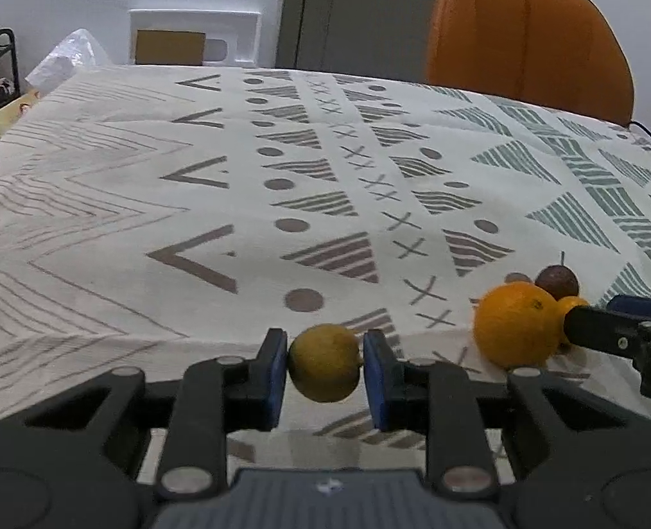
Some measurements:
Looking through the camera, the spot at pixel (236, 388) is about 4.0 in away.
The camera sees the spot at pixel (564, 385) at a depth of 3.5 in.
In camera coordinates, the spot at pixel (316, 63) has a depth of 63.0 in.
